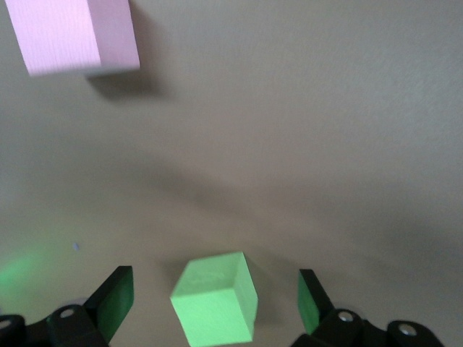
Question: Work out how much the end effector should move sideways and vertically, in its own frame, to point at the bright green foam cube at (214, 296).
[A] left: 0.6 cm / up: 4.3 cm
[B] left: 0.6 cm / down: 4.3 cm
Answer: B

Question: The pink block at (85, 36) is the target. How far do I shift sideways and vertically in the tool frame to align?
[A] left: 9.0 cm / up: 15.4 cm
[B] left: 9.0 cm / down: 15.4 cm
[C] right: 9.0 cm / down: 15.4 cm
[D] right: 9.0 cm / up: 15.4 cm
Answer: A

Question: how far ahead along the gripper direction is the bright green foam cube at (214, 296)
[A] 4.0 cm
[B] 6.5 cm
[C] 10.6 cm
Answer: B

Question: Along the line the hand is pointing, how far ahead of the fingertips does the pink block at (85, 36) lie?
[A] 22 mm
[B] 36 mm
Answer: B

